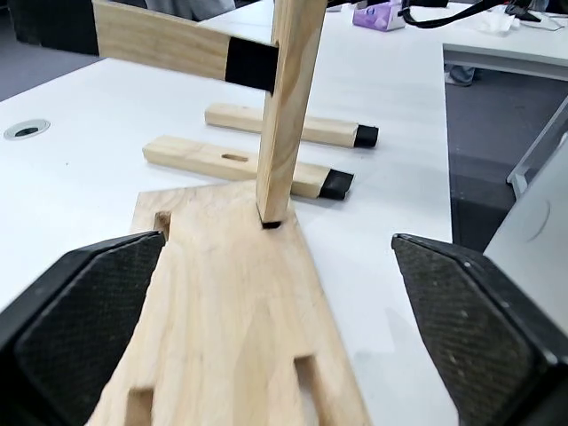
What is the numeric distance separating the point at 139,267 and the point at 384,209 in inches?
8.35

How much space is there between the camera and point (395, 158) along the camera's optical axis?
308 mm

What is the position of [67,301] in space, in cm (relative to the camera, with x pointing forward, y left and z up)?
(6.3, 5.0, -1.7)

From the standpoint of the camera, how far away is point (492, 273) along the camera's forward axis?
0.06 m

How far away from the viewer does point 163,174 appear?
27.5 centimetres

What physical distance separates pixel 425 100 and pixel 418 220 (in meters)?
0.28

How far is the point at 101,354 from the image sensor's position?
67 mm

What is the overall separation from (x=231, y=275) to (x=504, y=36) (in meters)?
1.00

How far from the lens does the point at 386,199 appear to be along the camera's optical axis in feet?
0.84

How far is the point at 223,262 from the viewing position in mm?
175

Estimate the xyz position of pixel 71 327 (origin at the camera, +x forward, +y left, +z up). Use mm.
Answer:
(64, 50, -24)

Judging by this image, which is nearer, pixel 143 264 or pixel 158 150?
pixel 143 264

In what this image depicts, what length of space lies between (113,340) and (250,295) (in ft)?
0.30

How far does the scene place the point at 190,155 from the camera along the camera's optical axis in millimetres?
268

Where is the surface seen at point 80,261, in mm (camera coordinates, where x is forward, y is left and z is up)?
(62, 47, -8)

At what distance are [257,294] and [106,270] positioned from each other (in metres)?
0.10

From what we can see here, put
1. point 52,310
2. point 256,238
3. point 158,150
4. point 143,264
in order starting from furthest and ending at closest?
1. point 158,150
2. point 256,238
3. point 143,264
4. point 52,310

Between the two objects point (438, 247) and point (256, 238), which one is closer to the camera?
point (438, 247)

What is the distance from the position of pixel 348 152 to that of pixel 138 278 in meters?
0.28

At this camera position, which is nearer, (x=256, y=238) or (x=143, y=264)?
(x=143, y=264)

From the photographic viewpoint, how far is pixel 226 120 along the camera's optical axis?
34.2 cm

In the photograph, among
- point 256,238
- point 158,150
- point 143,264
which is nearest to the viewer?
point 143,264

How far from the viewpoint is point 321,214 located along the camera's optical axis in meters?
0.23
